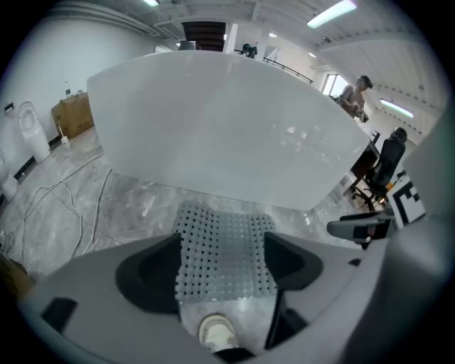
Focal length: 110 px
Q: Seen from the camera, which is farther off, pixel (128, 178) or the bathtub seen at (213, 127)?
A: pixel (128, 178)
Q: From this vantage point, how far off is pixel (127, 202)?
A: about 15.3 inches
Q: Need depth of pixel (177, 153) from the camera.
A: about 15.6 inches
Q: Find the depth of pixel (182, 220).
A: about 15.7 inches
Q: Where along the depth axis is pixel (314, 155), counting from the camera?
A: about 14.3 inches
